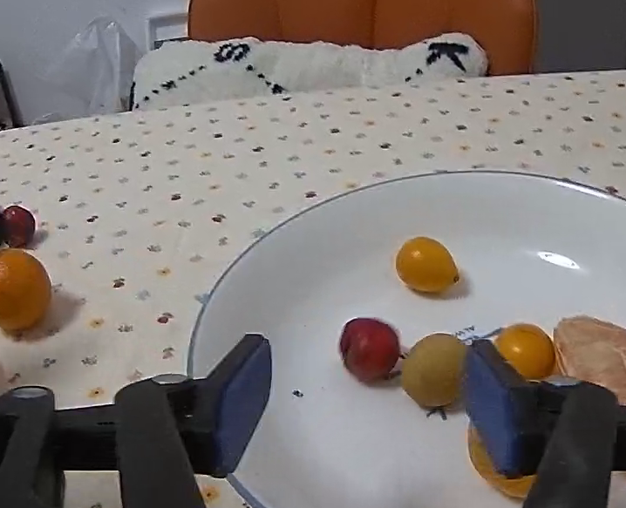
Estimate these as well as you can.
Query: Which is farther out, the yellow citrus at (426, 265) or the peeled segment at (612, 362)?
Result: yellow citrus
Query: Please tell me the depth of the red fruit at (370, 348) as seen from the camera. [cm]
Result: 24.3
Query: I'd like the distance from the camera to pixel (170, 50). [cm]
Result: 82.9
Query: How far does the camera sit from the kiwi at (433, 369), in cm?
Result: 23.0
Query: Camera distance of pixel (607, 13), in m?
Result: 1.600
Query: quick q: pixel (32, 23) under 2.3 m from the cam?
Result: yes
